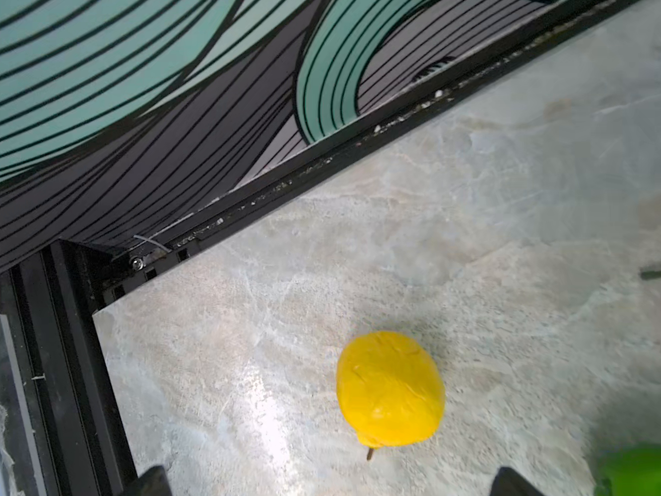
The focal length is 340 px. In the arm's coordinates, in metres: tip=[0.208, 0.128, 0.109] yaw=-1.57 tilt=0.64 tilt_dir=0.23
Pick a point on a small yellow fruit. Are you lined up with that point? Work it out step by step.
Small yellow fruit: at (390, 392)
Going straight down, the gripper lands at: (352, 427)
Gap right in the image: about 0.018 m
Gap up in the image: about 0.015 m
Image right, in the arm's axes = (cos(yaw), sin(yaw)) = (cos(-1.57), sin(-1.57)) = (0.001, -1.000)
Image up, in the arm's axes = (-sin(yaw), cos(yaw)) = (1.000, 0.001)
Move = gap right * image right + gap up * image up = 0.018 * (0.001, -1.000) + 0.015 * (1.000, 0.001) = (0.015, -0.018) m
New position = tip + move = (0.208, 0.128) + (0.015, -0.018) = (0.223, 0.110) m
Distance to move = sqrt(0.015^2 + (-0.018)^2) = 0.023 m
Lined up (within 0.02 m)? 0.023 >= 0.02, so no
